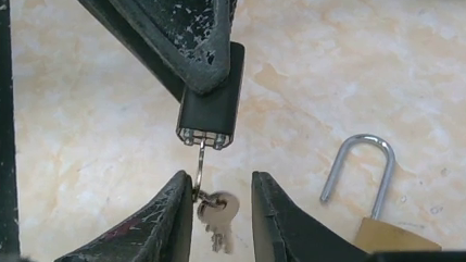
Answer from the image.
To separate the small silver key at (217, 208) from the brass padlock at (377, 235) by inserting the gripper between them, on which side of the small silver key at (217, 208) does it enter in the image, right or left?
right
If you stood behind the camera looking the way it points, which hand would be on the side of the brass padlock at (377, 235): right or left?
right
